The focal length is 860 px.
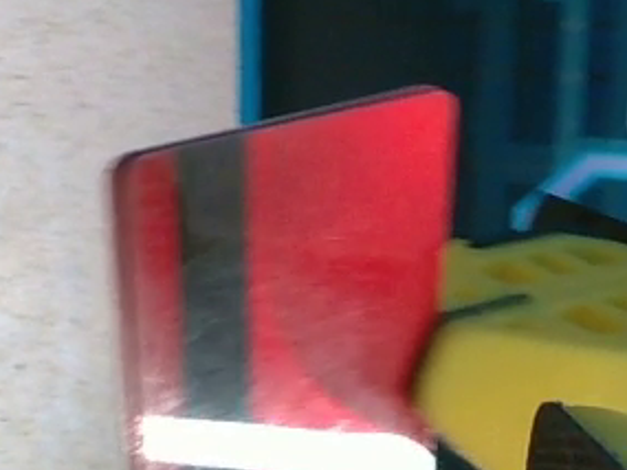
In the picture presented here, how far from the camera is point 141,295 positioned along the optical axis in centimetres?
10.2

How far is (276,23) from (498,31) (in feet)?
0.569

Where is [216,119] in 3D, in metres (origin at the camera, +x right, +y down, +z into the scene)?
(-0.068, -0.081, 0.593)

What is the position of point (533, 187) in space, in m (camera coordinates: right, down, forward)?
(0.166, -0.037, 0.667)

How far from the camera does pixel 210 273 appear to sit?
108 mm

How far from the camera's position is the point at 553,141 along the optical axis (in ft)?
2.148

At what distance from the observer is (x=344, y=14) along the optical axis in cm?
66.6

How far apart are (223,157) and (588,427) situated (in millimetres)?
49

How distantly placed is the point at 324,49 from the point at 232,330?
586 mm

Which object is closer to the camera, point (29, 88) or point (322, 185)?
point (322, 185)

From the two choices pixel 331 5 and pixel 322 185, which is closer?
pixel 322 185

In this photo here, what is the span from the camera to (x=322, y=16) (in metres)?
0.670

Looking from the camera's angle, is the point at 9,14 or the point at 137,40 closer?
the point at 9,14

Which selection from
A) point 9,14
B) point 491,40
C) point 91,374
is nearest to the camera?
point 9,14

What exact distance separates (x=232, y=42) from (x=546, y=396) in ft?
1.659

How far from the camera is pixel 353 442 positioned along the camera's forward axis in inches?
5.40

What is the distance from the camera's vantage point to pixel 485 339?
0.140m

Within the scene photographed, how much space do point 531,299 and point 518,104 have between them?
525mm

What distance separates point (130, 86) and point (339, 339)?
1.188 feet

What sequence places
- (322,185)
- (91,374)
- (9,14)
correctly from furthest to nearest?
(91,374), (9,14), (322,185)

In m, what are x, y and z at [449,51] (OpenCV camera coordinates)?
(0.104, -0.141, 0.655)

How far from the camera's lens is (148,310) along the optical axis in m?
0.104

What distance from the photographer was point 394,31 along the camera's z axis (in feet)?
2.167
